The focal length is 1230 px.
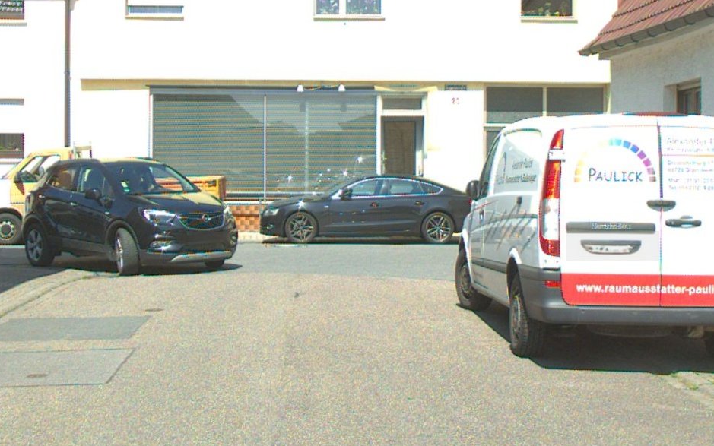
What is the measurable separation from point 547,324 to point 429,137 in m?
18.6

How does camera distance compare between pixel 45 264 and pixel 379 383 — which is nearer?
pixel 379 383

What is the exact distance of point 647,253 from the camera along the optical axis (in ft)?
30.0

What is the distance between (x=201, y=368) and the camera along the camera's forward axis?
363 inches

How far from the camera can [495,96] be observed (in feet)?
93.1

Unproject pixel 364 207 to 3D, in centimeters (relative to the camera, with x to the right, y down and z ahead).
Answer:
(16, -32, 2512)

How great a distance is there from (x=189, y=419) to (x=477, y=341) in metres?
3.91

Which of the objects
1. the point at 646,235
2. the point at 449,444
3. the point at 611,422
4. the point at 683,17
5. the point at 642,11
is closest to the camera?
the point at 449,444

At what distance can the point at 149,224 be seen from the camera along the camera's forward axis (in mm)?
17465

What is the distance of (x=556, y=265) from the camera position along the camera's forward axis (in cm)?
939

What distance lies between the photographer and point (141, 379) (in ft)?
29.0

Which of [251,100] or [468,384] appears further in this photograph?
[251,100]

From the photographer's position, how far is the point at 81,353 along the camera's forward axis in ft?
32.8

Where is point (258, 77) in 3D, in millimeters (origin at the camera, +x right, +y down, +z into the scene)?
(-2240, -3131, 27669)

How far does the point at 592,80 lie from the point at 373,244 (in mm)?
7198

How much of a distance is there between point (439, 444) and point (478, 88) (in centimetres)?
2179

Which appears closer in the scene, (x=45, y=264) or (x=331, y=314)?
(x=331, y=314)

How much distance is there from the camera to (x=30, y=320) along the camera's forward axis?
12384mm

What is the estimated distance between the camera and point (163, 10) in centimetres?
2809

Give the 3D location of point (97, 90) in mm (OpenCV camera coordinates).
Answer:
(-5879, -2865, 27620)

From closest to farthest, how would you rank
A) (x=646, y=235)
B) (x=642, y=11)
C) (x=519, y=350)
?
(x=646, y=235) < (x=519, y=350) < (x=642, y=11)

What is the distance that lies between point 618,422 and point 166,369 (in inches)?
134

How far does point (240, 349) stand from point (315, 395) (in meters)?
2.11
